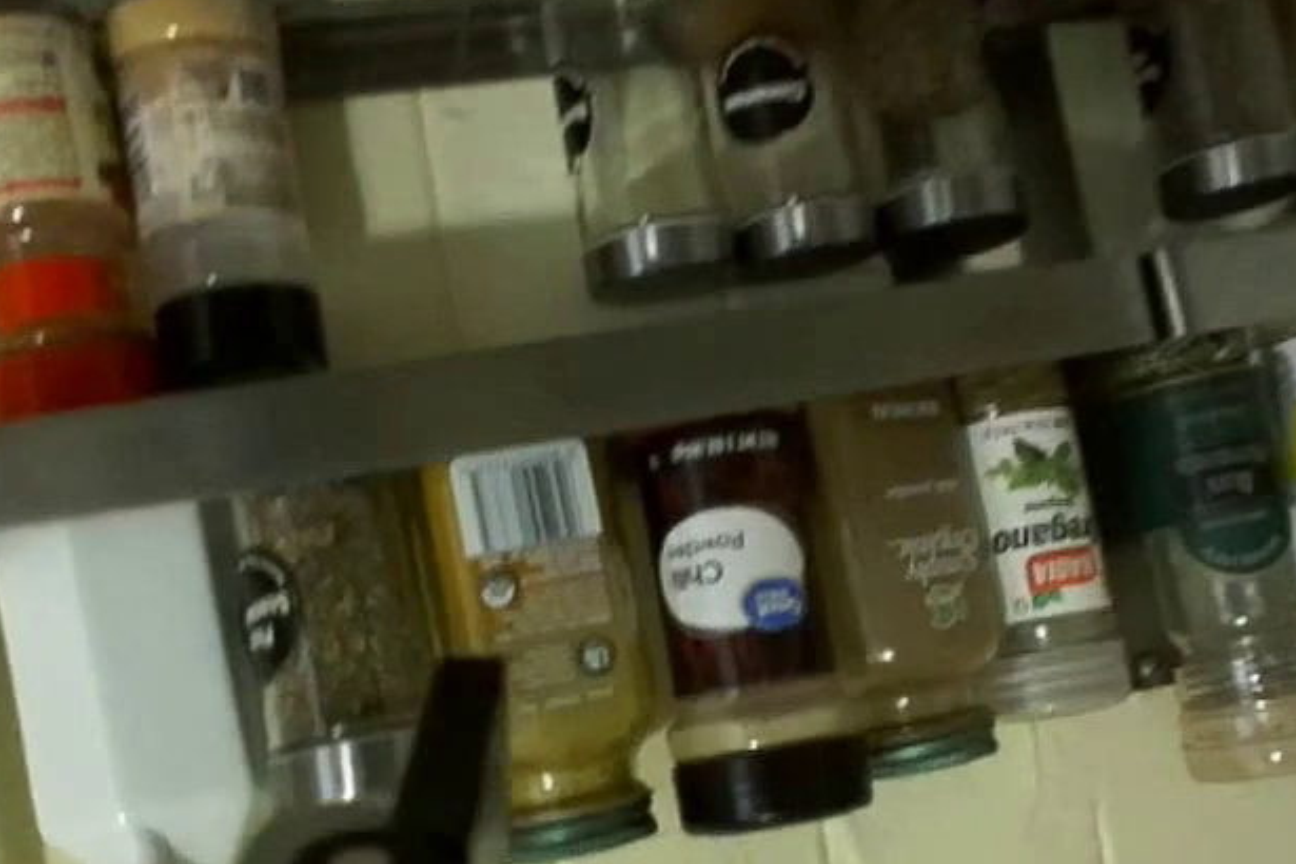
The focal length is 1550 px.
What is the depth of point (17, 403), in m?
0.377
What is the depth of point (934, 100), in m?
0.449
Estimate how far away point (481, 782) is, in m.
0.132
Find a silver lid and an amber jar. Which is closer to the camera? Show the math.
Silver lid: pixel (1235, 173), depth ~ 46.6 cm
Amber jar: pixel (534, 574), depth ~ 38.1 cm
Comparison: 38.1 < 46.6
Closer to the camera: amber jar
